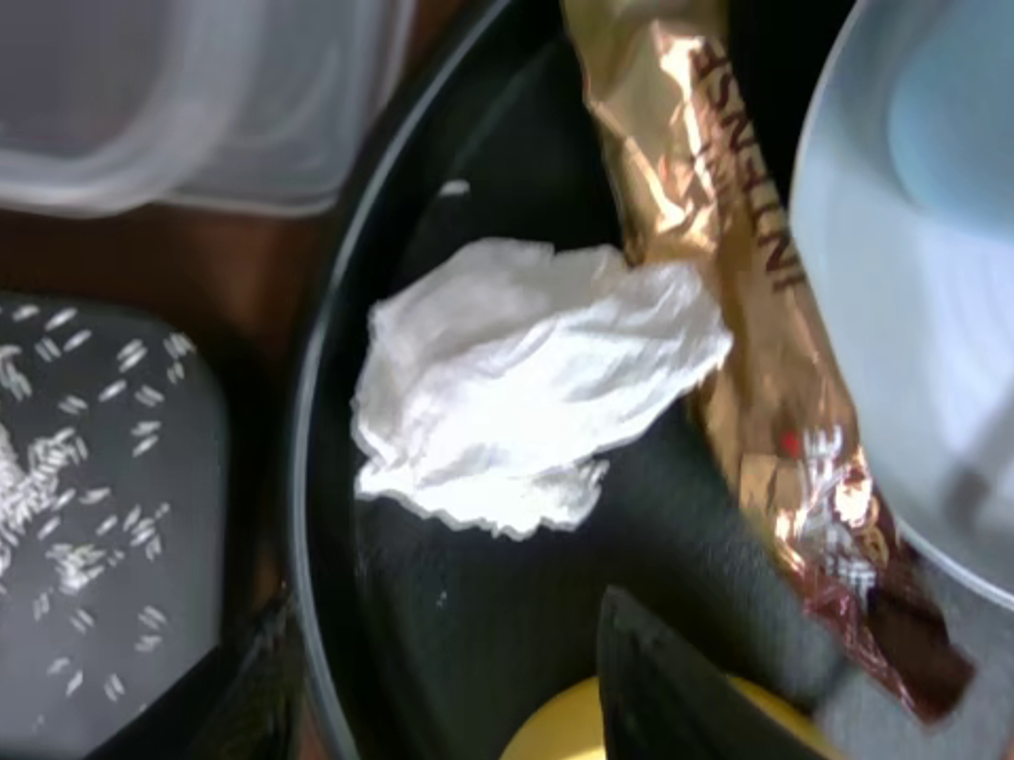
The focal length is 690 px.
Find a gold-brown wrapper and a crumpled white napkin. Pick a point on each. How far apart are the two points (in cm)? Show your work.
Gold-brown wrapper: at (771, 318), depth ≈ 13.9 cm
Crumpled white napkin: at (530, 382), depth ≈ 14.1 cm
Difference in the image plane ≈ 5.1 cm
Depth difference = 14.1 - 13.9 = 0.2 cm
Total distance = sqrt(difference in the image plane^2 + depth difference^2) = sqrt(5.1^2 + 0.2^2) = 5.1 cm
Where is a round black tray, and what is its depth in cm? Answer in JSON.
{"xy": [415, 572], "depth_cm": 19.5}
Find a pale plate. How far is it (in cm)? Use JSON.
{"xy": [987, 297], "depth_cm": 16.3}
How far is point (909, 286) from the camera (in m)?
0.16
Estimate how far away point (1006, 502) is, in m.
0.17
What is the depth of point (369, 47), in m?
0.17
